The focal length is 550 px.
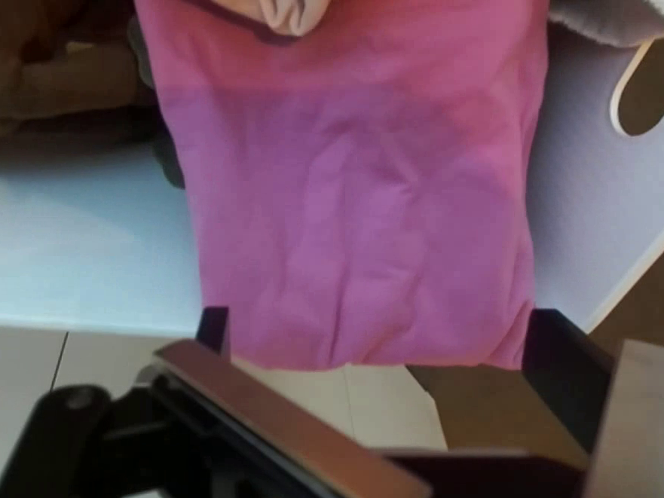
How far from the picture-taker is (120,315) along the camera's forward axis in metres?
0.229

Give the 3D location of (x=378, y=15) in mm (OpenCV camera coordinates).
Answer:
(18, -91, 218)

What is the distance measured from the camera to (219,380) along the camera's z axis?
4.01 inches

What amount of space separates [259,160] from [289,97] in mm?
28

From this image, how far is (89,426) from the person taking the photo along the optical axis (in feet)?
0.294

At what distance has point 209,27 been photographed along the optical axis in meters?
0.208

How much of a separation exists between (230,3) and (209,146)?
5.4cm

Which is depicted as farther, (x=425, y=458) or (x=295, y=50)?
(x=295, y=50)

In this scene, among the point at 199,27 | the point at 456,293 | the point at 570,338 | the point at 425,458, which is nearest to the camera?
the point at 425,458

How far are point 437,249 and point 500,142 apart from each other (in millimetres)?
50

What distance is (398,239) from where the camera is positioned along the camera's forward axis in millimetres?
242

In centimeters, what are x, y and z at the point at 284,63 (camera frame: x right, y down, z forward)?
(-1.9, -7.4, 22.0)

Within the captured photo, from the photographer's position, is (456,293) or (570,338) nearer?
(570,338)

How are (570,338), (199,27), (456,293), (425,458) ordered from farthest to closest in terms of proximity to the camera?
(456,293)
(199,27)
(570,338)
(425,458)

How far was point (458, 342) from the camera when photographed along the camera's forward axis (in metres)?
0.252

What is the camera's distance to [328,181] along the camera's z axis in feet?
0.779

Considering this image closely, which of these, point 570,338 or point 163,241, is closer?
point 570,338

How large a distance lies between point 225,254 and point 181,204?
0.187ft

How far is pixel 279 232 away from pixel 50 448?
0.528ft

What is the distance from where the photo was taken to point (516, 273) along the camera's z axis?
0.250 m

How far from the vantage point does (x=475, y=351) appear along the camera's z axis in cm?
25.3

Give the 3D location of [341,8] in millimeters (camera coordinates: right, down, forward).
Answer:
(3, -93, 215)

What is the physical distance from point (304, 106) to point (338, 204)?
0.044 m
